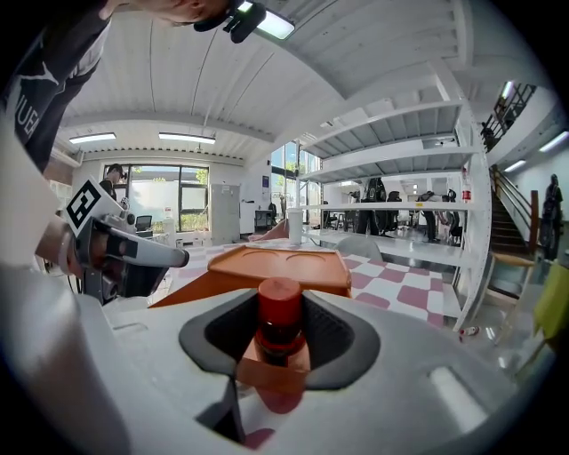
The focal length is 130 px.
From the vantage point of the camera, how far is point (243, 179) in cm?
449.6

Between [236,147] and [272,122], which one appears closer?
[272,122]

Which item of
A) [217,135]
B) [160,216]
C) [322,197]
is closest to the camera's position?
[322,197]

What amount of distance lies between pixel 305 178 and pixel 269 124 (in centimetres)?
181.9

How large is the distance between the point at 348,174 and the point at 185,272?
6.093 feet

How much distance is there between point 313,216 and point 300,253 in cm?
631.9

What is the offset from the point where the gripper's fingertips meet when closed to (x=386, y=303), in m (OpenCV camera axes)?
(0.203, 0.095, 0.088)

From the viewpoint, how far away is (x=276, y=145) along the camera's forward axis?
121.38 inches

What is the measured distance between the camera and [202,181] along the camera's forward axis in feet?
13.152

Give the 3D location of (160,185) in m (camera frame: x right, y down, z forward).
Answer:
(-3.784, -1.236, 3.238)

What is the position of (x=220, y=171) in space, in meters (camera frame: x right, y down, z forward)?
(-2.055, -1.753, 4.041)

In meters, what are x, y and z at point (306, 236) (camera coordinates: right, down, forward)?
(0.314, 0.156, 1.750)

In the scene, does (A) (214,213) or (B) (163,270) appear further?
(A) (214,213)

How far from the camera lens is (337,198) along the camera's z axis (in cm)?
743.5

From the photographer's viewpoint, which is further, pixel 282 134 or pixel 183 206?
pixel 183 206

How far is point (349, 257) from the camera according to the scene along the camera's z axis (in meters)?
0.470

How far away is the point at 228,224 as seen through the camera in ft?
13.256

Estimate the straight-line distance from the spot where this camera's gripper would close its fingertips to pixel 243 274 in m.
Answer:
0.120

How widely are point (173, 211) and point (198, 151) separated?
201.6cm

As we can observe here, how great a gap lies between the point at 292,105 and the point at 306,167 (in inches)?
188.97

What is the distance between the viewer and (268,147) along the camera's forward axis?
328.5 cm

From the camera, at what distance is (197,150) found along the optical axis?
3.390 meters

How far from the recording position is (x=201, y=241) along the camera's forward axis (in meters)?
3.779

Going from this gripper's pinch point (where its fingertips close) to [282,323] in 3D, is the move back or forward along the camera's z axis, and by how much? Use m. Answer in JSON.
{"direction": "back", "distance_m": 0.024}

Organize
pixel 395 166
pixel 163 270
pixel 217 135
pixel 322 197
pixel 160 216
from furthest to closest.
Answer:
1. pixel 160 216
2. pixel 217 135
3. pixel 322 197
4. pixel 395 166
5. pixel 163 270

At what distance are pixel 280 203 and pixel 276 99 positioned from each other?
3.825 meters

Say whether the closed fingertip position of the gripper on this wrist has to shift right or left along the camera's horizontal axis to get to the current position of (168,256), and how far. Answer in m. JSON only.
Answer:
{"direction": "left", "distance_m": 0.136}
